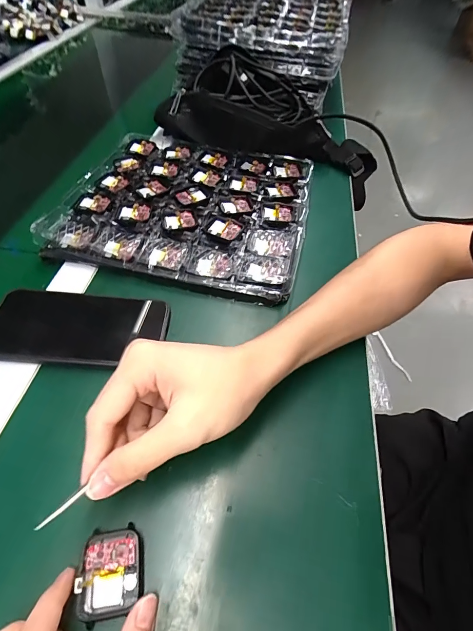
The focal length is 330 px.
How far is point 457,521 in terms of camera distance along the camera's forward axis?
364 mm

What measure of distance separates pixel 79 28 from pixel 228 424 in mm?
1412

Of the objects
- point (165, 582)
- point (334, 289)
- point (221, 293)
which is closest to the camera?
point (165, 582)

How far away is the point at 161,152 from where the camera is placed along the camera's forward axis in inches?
20.21

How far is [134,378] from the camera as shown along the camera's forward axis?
0.205 meters

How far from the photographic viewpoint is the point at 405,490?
15.82 inches

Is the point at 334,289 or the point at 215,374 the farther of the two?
the point at 334,289

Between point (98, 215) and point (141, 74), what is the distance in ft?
3.756

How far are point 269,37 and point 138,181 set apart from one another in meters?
0.357

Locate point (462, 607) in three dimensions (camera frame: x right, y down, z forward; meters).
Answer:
(0.229, 0.295, 0.334)

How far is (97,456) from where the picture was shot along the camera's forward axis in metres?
0.203

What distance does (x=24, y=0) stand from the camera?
36.17 inches

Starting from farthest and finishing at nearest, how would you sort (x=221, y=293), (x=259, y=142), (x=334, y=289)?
(x=259, y=142), (x=221, y=293), (x=334, y=289)

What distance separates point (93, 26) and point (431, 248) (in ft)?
4.250

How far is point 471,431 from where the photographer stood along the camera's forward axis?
40.7cm

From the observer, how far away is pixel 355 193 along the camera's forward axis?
57.6cm

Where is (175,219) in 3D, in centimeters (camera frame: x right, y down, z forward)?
(-7.5, -11.8, 40.8)

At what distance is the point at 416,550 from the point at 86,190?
59.5 cm

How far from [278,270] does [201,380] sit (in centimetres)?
18.1

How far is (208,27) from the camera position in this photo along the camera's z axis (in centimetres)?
57.3

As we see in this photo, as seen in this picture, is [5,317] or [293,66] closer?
[5,317]

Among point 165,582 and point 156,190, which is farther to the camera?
point 156,190

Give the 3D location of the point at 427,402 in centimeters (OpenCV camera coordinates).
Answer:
(70.8, 32.2, 122.6)
